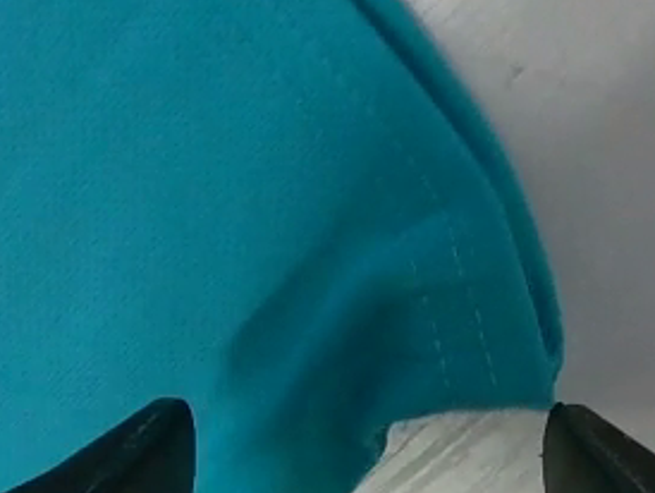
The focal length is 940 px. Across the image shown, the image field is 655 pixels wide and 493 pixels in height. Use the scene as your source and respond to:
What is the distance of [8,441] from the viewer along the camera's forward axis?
17.5cm

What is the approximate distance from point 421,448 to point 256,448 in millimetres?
28

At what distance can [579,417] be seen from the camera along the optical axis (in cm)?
12.8

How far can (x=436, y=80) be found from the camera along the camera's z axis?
0.462 ft

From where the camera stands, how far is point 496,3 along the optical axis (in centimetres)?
13.6

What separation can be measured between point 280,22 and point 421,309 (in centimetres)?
4.9

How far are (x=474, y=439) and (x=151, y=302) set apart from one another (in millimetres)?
59

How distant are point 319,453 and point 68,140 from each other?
0.07m

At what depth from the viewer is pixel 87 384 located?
16.7 centimetres

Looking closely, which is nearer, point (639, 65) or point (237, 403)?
point (639, 65)

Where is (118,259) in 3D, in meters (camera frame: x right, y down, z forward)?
(-0.035, 0.002, 0.159)

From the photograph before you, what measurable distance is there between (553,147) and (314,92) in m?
0.04

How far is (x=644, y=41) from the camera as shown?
5.26 inches

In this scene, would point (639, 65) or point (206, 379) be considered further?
point (206, 379)

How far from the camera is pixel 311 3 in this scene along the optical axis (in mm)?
141

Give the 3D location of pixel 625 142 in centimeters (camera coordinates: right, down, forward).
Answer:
(4.4, -1.5, 13.8)

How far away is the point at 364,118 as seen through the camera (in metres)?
0.14

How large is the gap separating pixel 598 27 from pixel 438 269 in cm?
4.3

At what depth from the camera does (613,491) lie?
100 mm

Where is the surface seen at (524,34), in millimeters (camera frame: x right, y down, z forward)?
(29, -30, 136)
